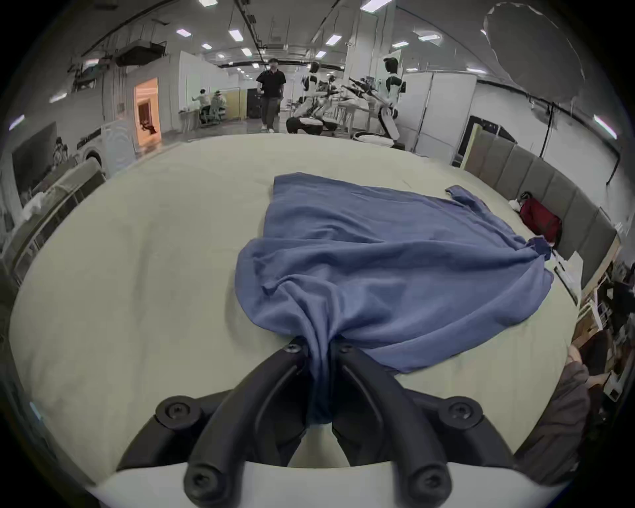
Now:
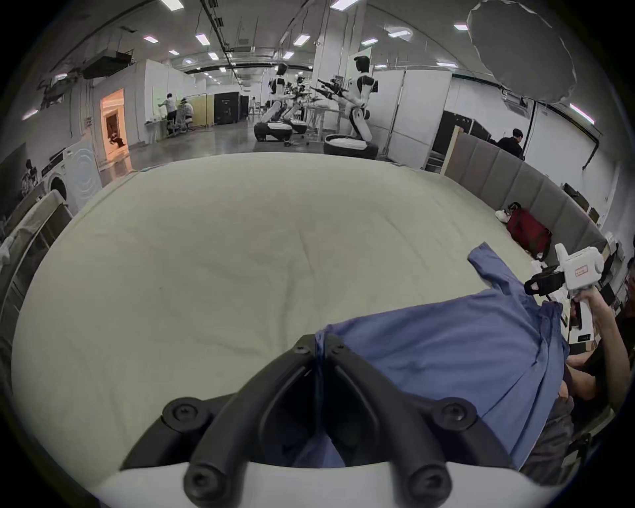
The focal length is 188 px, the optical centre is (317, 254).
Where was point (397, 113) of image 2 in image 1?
[425, 115]
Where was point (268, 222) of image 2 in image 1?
[304, 165]
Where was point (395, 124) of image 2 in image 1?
[423, 126]
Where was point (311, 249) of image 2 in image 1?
[336, 179]
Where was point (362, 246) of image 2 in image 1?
[376, 184]
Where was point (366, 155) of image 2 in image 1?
hidden
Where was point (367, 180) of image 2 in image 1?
[387, 157]
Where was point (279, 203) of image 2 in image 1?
[313, 158]
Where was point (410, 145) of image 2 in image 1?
[437, 147]
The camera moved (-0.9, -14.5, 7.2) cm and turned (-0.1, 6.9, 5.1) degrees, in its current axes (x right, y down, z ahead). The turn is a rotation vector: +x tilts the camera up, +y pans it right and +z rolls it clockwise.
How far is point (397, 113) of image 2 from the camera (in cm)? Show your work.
Match in image 1: (425, 115)
Lens distortion: too large to triangulate
Estimated depth ≈ 240.9 cm
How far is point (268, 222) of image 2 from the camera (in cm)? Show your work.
Match in image 1: (304, 165)
Lens distortion: too large to triangulate
Estimated depth ≈ 32.7 cm
